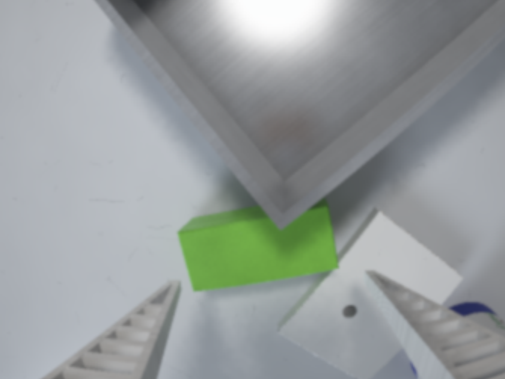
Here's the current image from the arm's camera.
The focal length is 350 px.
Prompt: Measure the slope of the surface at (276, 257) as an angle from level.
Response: 0°.

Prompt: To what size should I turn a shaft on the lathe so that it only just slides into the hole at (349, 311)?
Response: 0.3 in.

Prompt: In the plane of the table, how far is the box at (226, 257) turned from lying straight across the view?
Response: 12°.

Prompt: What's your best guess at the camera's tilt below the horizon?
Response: 79°.

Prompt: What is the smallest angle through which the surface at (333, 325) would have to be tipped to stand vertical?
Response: 90°.

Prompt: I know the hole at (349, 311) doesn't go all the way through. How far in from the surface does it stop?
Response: 0.3 in.

